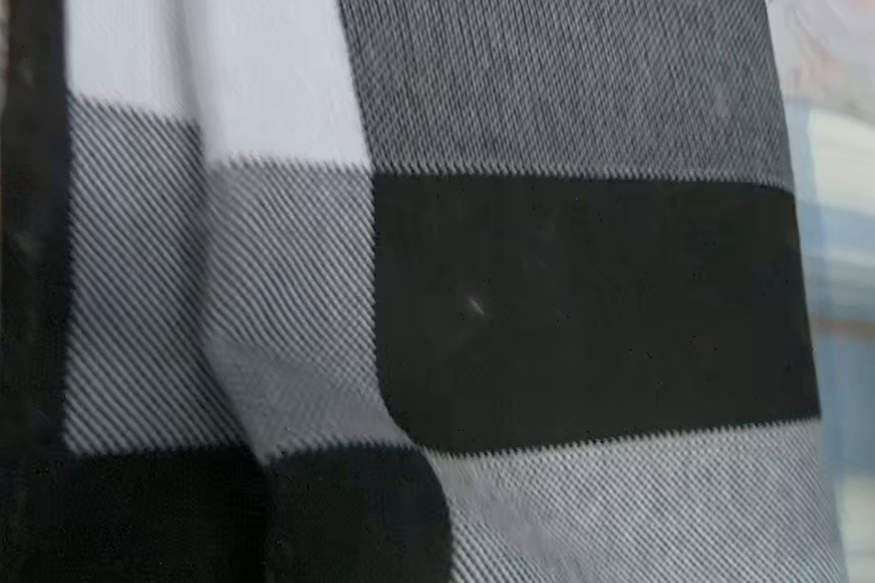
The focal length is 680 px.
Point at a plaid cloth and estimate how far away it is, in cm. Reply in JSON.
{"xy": [420, 515], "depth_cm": 16.5}
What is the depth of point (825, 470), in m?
0.229
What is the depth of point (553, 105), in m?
0.208
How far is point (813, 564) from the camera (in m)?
0.221
